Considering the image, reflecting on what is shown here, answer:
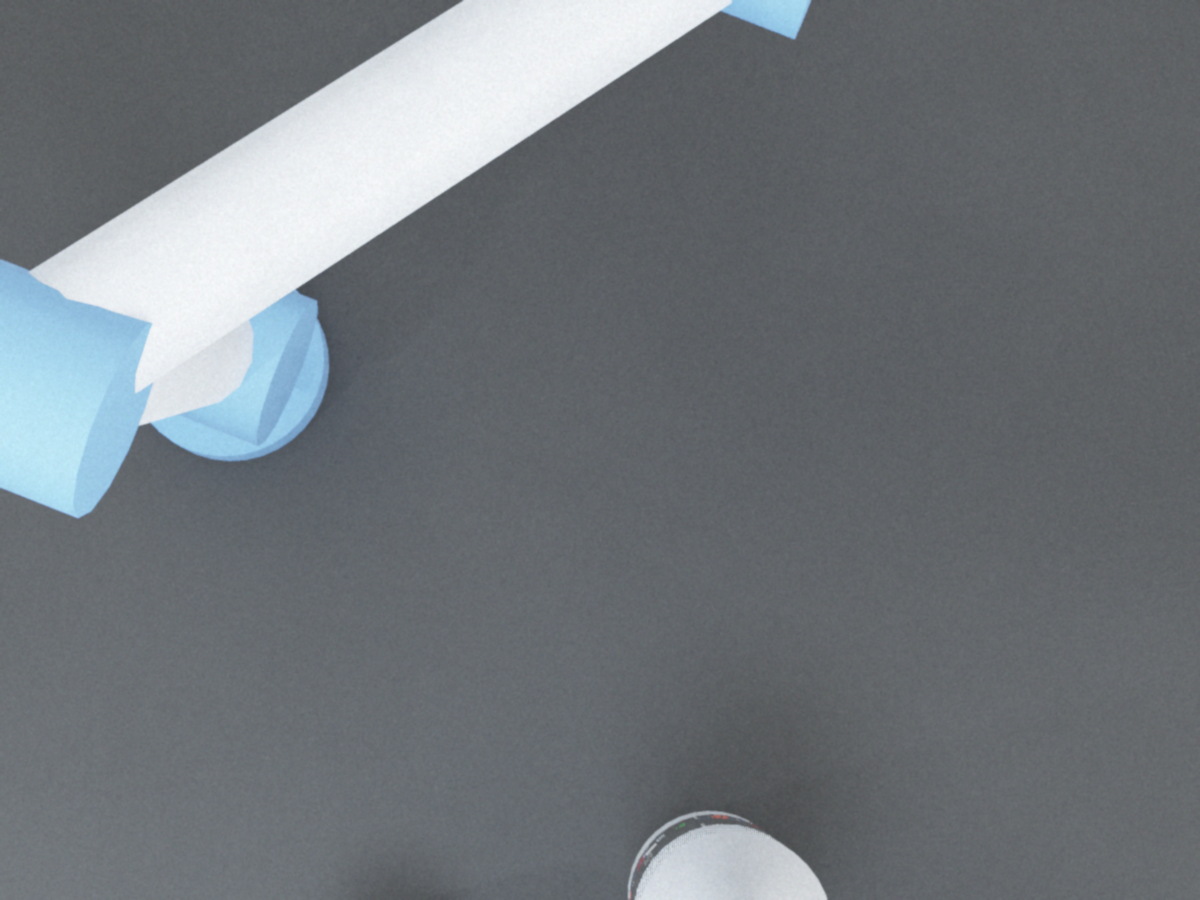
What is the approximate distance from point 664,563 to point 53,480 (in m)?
0.514

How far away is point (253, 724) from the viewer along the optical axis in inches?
55.05

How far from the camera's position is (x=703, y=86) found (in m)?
1.434

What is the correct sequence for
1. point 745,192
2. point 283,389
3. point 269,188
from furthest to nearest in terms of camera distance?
point 745,192 → point 283,389 → point 269,188

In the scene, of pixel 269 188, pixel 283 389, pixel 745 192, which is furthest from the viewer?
pixel 745 192

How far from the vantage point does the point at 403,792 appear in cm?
139.5

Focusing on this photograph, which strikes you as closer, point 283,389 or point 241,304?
point 241,304

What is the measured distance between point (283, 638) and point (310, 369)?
147 millimetres

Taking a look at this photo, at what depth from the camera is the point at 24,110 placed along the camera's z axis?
4.694 ft

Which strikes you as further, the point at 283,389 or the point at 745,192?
the point at 745,192

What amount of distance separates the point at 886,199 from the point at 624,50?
0.389 m

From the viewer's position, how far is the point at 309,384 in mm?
1381

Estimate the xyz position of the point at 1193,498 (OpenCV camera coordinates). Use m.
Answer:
(0.323, 0.026, 1.412)

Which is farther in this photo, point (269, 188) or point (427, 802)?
point (427, 802)

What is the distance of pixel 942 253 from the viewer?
1.425m

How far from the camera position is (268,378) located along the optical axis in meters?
1.284

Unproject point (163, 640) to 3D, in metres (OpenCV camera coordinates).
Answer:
(-0.236, 0.103, 1.402)

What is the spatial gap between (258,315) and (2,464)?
34.7 cm

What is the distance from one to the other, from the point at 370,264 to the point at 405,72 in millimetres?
401

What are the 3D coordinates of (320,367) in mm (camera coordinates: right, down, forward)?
(-149, -44, 1385)

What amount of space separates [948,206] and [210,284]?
1.844ft

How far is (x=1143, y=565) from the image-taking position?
140.9 cm

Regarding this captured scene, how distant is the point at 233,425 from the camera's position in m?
1.303
